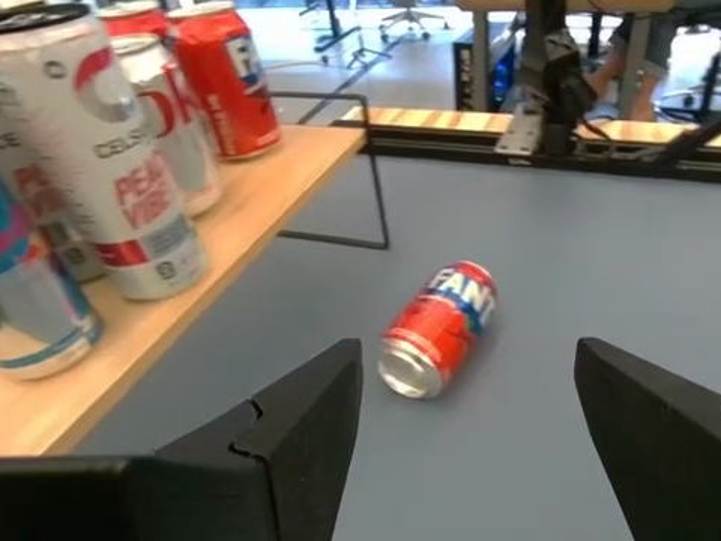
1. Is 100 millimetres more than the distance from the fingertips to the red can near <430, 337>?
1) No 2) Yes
1
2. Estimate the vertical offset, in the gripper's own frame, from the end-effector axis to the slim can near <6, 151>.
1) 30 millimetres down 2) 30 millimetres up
2
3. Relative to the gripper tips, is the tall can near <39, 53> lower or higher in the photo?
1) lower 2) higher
2
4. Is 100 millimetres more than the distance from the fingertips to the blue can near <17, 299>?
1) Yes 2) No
2
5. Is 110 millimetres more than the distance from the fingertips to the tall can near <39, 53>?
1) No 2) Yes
1
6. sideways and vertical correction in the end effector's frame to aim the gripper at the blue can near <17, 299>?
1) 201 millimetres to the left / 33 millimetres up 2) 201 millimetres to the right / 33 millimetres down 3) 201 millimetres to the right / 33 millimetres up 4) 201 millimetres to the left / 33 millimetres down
4
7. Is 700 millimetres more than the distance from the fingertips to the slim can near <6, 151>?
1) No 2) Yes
2
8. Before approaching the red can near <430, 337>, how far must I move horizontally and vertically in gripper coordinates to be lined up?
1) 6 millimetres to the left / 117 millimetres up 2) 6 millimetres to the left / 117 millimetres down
2
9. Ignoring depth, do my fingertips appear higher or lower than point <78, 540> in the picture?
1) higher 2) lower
1
